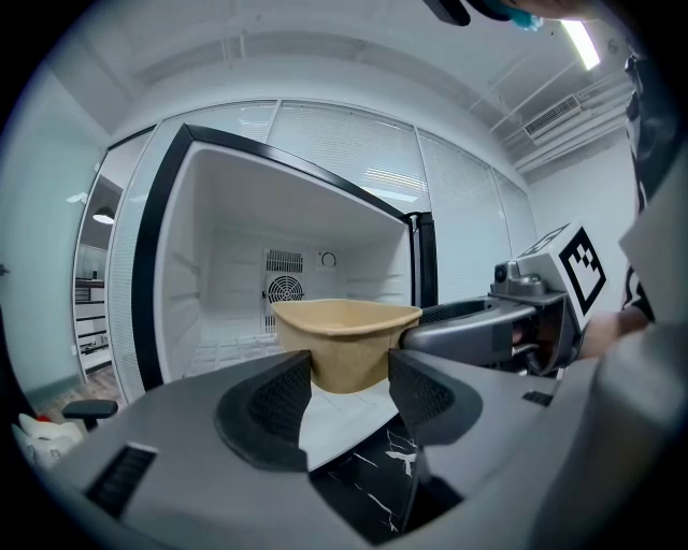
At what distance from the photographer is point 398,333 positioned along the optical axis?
97 millimetres

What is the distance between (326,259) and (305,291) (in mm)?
107

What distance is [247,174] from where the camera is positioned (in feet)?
0.510

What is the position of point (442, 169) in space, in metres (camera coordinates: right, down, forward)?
(0.765, -0.852, 1.063)

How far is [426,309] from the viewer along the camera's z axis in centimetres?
16.7

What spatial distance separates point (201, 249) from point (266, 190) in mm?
153

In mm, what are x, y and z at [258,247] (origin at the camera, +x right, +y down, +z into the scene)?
(-195, -59, 327)

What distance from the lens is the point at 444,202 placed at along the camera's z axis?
1.028 meters

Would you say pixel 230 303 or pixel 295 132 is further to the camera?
pixel 295 132

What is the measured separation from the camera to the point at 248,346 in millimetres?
245

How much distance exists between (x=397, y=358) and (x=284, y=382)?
60 millimetres

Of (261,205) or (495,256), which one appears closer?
(261,205)

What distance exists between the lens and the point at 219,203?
19.7 cm

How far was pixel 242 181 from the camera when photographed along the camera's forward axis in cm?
16.4

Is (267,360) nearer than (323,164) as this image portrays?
Yes

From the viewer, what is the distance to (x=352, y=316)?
0.174m

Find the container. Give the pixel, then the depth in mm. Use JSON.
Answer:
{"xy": [347, 337], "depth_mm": 85}

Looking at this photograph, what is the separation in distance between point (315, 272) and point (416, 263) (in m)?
0.249
